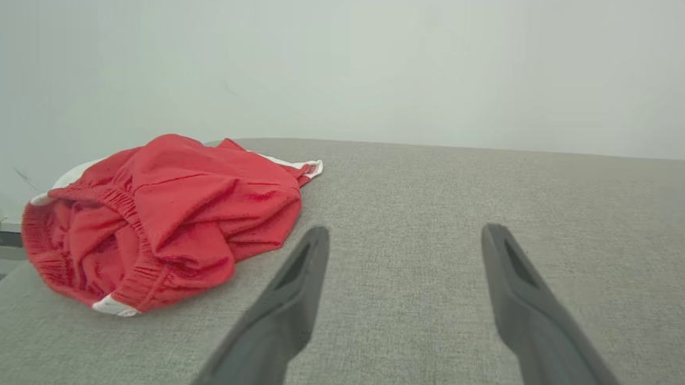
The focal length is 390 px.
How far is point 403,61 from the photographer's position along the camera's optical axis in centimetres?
58.0

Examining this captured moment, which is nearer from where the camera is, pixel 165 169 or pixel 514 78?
pixel 165 169

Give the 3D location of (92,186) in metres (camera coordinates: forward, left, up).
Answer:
(0.330, 0.197, 0.004)

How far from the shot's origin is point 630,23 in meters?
0.497

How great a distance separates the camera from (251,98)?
2.124 feet

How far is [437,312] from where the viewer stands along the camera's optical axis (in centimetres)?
21.8

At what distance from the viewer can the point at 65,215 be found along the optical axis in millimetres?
318

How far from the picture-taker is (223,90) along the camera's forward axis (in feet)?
2.133

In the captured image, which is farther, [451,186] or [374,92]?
[374,92]

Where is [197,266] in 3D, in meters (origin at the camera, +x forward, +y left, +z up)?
(0.241, 0.087, -0.045)

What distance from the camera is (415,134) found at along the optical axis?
623mm

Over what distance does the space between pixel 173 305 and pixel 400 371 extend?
147 millimetres

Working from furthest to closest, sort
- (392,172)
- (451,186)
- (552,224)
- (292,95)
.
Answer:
(292,95), (392,172), (451,186), (552,224)

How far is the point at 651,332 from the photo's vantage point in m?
0.188

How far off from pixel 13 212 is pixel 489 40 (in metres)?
0.957

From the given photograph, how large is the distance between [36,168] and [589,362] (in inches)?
37.24

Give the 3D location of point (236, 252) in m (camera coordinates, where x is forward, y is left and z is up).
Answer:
(0.274, 0.072, -0.042)

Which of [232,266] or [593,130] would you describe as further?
[593,130]

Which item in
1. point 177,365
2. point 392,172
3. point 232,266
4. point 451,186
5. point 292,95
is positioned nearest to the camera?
point 177,365

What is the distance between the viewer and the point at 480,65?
1.840ft

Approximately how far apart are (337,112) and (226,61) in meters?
0.184

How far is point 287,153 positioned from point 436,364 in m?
0.322

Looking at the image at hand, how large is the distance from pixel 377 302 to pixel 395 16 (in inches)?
18.17
